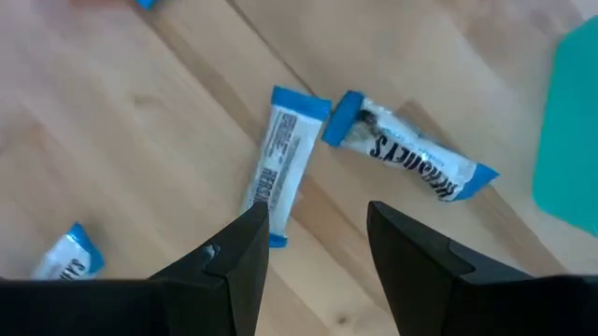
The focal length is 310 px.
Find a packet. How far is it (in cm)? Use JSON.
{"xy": [364, 129], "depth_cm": 16.7}
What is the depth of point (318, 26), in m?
0.18
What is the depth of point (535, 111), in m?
0.18
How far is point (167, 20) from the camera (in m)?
0.18
